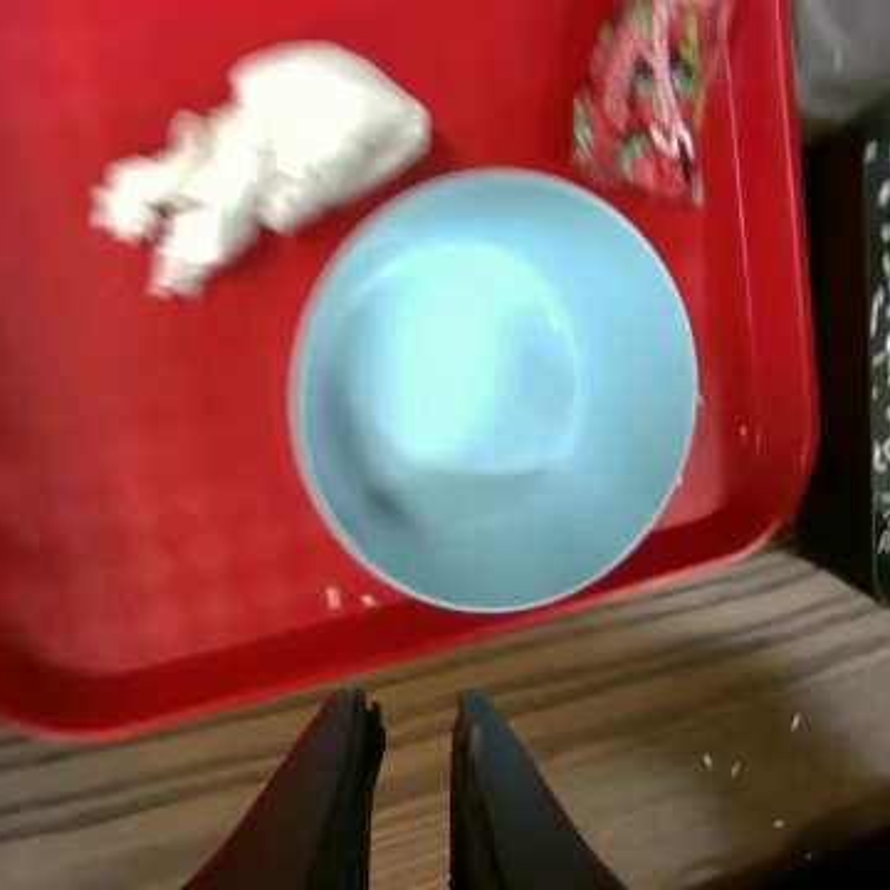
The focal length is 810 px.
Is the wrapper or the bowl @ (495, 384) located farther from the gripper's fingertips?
The wrapper
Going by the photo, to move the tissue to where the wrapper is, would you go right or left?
Right
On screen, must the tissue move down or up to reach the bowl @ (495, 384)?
Down
